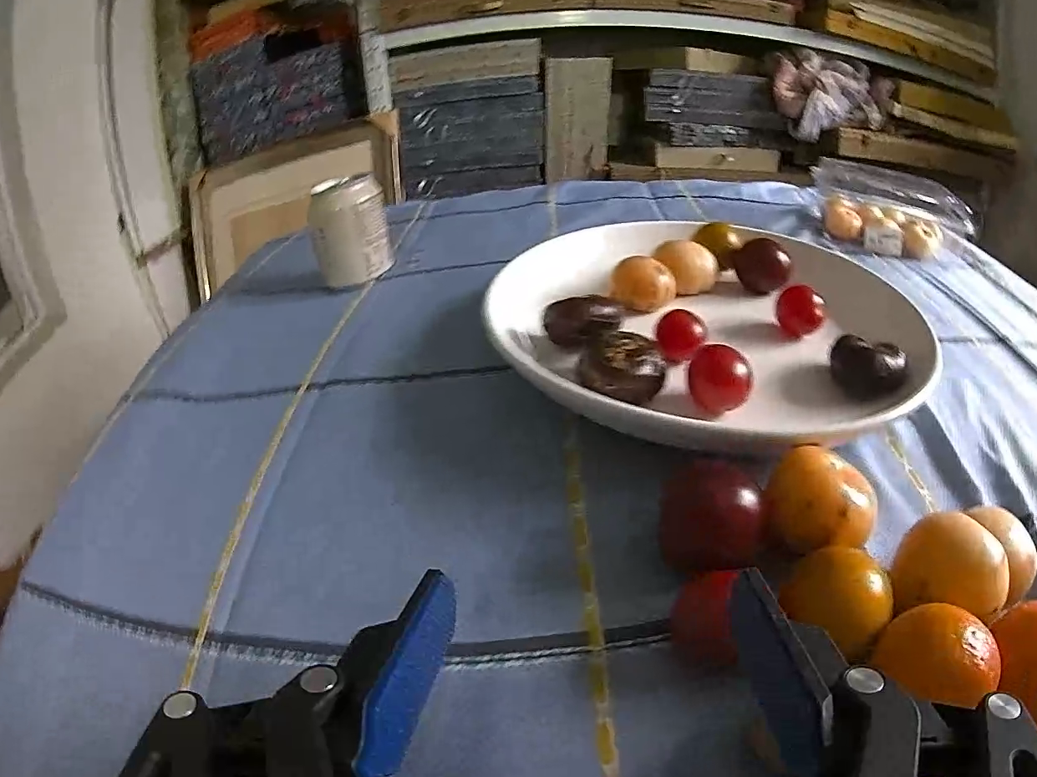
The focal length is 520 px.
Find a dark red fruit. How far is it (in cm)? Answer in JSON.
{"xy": [709, 517], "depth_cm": 15.8}
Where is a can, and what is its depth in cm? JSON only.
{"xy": [350, 233], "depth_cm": 34.9}
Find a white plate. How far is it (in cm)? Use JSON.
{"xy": [885, 296], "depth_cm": 28.4}
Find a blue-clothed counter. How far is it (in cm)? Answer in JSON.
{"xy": [342, 479], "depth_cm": 21.5}
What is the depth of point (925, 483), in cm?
20.5
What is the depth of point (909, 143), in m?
1.037
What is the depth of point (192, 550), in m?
0.179
